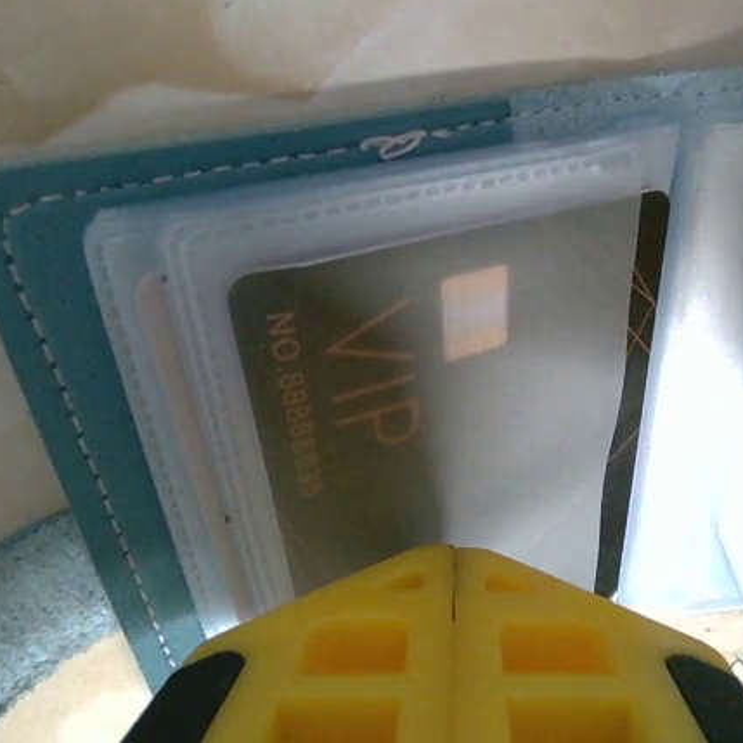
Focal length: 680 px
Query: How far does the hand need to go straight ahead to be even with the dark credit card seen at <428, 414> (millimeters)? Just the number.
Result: 6
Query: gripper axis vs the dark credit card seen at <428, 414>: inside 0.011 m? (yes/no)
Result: no
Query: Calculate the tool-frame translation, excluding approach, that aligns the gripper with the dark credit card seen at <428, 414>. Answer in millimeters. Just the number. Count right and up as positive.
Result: [-4, 23]
